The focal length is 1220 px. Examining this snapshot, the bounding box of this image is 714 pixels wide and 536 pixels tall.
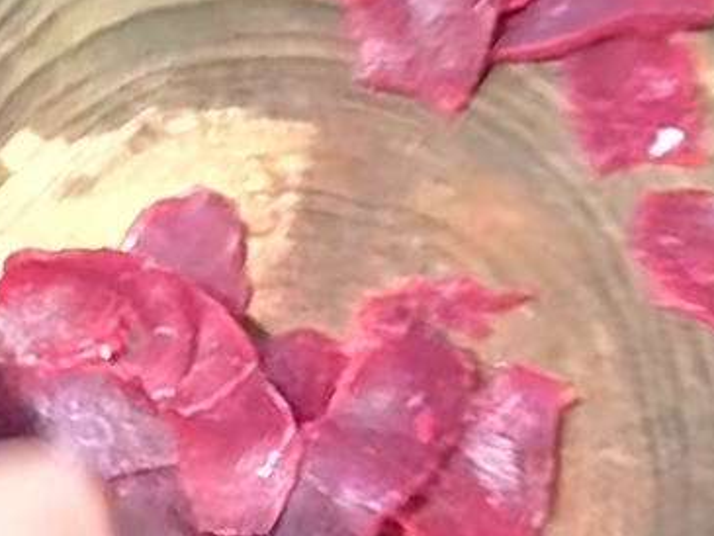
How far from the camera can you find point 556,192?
313mm

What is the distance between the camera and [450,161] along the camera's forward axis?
0.312 meters

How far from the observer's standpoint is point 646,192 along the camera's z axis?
0.313 metres

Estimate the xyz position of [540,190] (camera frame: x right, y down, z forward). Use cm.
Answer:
(4.6, -1.9, 31.2)

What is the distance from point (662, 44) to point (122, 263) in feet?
0.497

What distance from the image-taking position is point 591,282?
30.7 cm

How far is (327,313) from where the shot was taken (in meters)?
0.297

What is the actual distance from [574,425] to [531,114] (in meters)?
0.080

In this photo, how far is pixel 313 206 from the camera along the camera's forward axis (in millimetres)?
306

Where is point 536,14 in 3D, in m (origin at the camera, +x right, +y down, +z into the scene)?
(0.046, -0.065, 0.321)

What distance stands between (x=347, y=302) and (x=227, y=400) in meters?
0.044

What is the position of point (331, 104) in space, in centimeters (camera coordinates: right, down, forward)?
(-0.7, -4.2, 31.4)

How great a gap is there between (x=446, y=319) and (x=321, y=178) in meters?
0.047

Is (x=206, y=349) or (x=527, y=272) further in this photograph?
(x=527, y=272)

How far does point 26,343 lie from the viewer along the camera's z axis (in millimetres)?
283

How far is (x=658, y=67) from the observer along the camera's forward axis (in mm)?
320

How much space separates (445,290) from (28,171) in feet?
0.352

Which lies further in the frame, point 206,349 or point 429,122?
point 429,122

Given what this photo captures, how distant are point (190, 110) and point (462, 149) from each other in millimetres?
70

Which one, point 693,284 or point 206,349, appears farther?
point 693,284

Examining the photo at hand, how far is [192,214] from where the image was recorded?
29.7 cm
